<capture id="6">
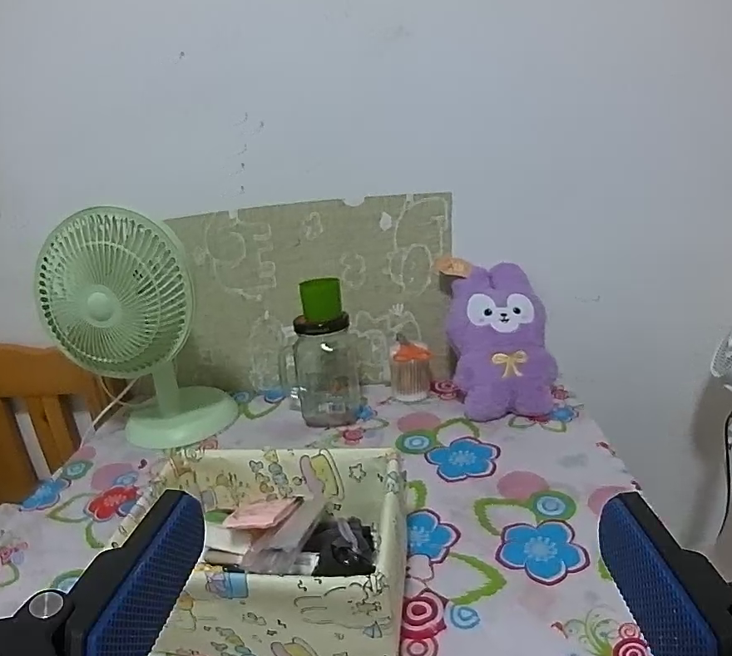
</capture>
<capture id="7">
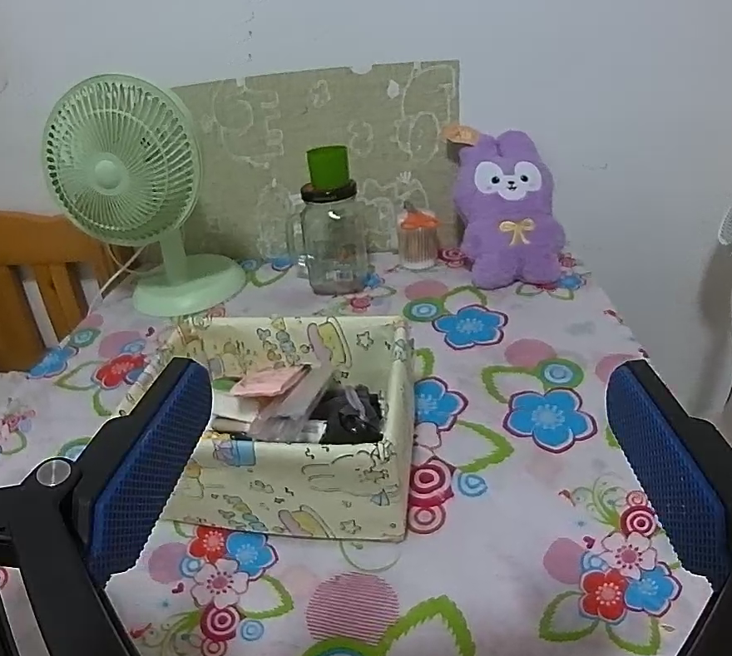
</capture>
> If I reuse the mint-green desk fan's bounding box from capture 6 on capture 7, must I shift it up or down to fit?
Up.
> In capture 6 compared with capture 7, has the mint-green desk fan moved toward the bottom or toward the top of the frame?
Toward the bottom.
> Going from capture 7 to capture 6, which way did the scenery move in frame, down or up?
Down.
